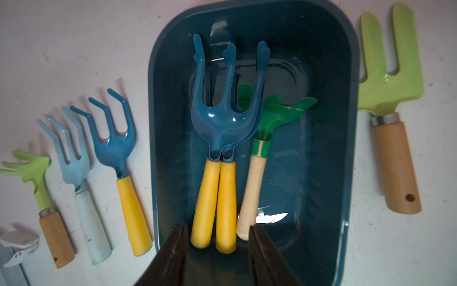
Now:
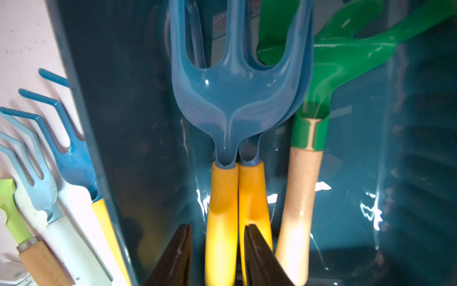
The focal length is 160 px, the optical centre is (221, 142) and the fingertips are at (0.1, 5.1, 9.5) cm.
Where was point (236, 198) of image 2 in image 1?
[217, 181]
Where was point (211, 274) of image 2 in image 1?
[197, 231]
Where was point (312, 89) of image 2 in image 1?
[264, 126]
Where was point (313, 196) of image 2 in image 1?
[260, 183]
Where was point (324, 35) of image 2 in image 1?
[268, 101]
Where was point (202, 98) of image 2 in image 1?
[205, 121]
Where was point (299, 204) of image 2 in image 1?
[252, 186]
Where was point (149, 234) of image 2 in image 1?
[161, 201]
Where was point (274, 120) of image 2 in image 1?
[242, 137]
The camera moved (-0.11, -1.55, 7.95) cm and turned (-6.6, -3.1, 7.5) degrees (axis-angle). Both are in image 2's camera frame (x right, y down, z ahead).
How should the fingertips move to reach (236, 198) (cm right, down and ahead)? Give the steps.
Match in image 1: (217, 181)
Lens distortion: small
Without the rotation = (217, 181) rotated by (6.6, 3.1, -7.5) degrees = (229, 162)
Disparity in y = 162 - 198 = -36 px
Pixels from centre = 162 - 142 = 20 px
Depth = (focal length * move down - pixels from centre * move ahead) / disparity = (160 * (-1.55) - 20 * 7.95) / (-36) = (-248 - 159) / (-36) = -407 / (-36) = 11.3 cm
Right of the camera: about 1.0 cm
Down from the camera: about 3.6 cm
From the fingertips = (right, down, depth) - fingertips = (1.0, 3.6, 11.3) - (0.1, 5.1, 9.5) = (0.9, -1.5, 1.8) cm
Between the fingers? no
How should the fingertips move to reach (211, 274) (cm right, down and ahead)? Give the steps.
Match in image 1: (197, 231)
Lens distortion: small
Without the rotation = (197, 231) rotated by (6.6, 3.1, -7.5) degrees = (217, 210)
Disparity in y = 210 - 274 = -64 px
Pixels from centre = 210 - 142 = 68 px
Depth = (focal length * move down - pixels from centre * move ahead) / disparity = (160 * (-1.55) - 68 * 7.95) / (-64) = (-248 - 540.6) / (-64) = -788.6 / (-64) = 12.3 cm
Right of the camera: about -0.8 cm
Down from the camera: about 9.4 cm
From the fingertips = (right, down, depth) - fingertips = (-0.8, 9.4, 12.3) - (0.1, 5.1, 9.5) = (-0.9, 4.3, 2.8) cm
Between the fingers? no
